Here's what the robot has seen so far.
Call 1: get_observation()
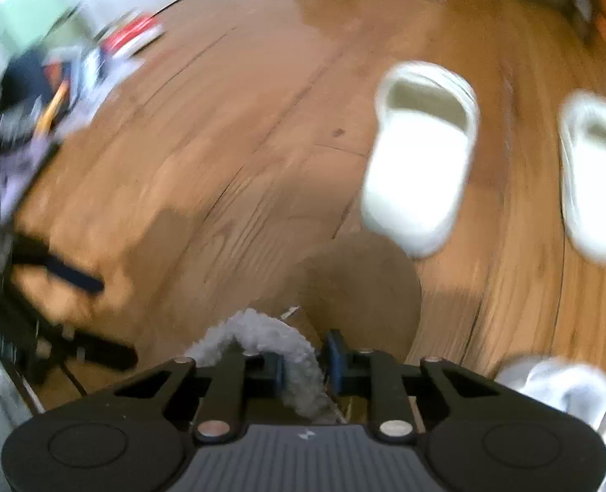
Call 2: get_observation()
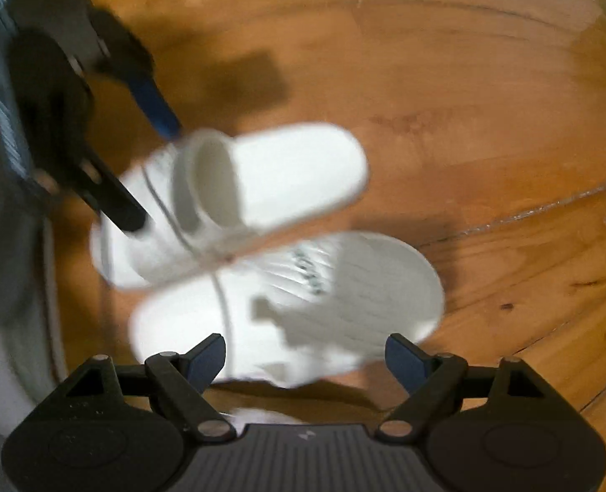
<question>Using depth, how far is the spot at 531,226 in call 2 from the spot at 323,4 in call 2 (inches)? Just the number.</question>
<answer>16.9</answer>
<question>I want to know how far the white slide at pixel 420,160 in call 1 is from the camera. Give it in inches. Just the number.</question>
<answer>11.3</answer>
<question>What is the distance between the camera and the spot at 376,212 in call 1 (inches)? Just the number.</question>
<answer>11.0</answer>
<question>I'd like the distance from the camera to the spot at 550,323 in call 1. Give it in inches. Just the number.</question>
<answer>8.2</answer>
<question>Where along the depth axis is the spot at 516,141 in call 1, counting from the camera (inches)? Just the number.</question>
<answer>12.2</answer>
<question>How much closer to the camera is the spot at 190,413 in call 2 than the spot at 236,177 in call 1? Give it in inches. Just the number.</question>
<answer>12.2</answer>
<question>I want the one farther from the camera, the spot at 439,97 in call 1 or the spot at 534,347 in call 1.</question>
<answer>spot at 439,97 in call 1</answer>
